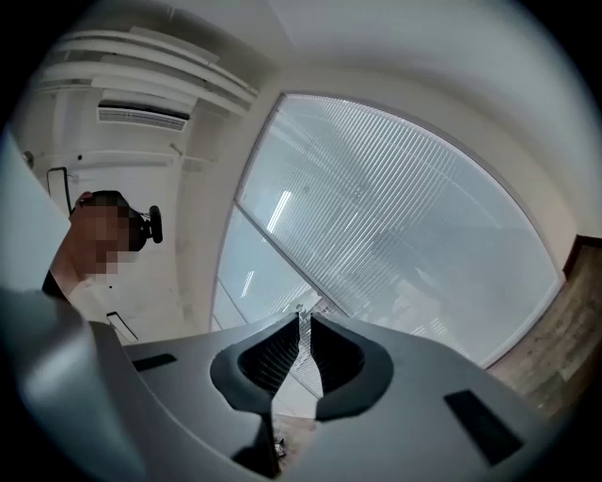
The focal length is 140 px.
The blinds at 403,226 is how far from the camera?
58.2 centimeters

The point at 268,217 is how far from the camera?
100.3 centimeters

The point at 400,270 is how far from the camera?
60.6 centimeters

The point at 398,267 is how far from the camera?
61.0 centimeters

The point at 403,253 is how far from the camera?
59.3 centimeters

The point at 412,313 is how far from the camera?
57.8 centimeters

